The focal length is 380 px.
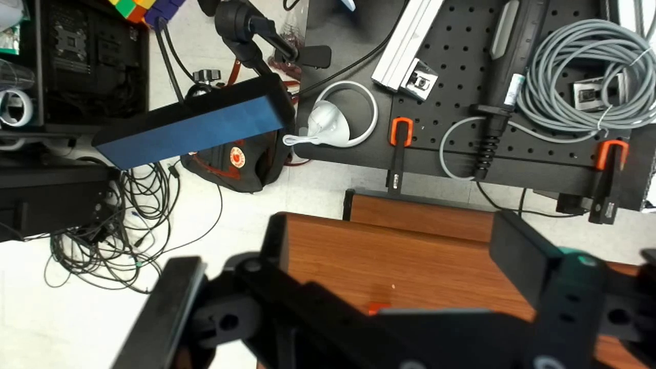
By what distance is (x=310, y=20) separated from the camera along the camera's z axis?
566 millimetres

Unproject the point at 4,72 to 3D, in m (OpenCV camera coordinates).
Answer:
(-0.921, -0.322, 1.066)

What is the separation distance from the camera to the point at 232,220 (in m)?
1.46

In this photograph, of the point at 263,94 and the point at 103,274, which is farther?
the point at 103,274

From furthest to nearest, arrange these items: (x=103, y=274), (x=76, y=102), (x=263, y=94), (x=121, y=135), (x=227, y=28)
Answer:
(x=103, y=274)
(x=76, y=102)
(x=227, y=28)
(x=121, y=135)
(x=263, y=94)

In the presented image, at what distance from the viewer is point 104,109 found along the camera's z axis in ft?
4.64

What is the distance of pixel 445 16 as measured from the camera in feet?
1.71

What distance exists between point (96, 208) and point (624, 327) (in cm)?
169.6

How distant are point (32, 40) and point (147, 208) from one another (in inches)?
26.86

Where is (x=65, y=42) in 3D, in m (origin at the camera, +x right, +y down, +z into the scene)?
(-0.867, -0.471, 1.235)

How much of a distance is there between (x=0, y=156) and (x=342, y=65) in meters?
1.30

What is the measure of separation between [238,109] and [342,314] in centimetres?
24.1

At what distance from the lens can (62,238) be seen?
1.61m

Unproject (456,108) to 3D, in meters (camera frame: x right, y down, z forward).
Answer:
(0.179, -0.109, 0.529)

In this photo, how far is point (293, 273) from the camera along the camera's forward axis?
56.9 centimetres

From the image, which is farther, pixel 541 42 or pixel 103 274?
pixel 103 274

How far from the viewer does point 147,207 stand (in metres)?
1.53

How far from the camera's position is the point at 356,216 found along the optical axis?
3.075 feet

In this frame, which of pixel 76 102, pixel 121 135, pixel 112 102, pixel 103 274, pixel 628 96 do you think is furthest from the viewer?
pixel 103 274

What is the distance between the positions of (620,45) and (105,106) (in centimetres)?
153.8

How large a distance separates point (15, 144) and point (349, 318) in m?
1.57

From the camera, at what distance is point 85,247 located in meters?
1.58

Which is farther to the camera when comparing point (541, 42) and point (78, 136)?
point (78, 136)
